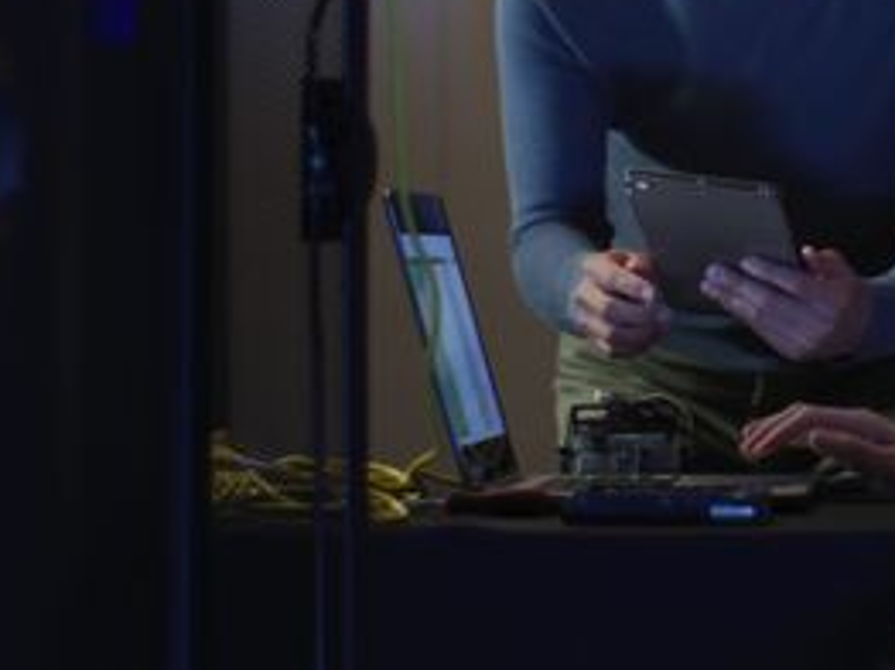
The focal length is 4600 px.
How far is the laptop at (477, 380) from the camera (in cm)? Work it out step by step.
Edge pixels: (387, 223), (682, 475)
True size: about 25.0 cm
Apparent size = sqrt((682 - 387)^2 + (475 - 223)^2) = 388 px
Distance from the camera = focal length * true size / apparent size = 4600 * 25.0 / 388 = 296.4 cm
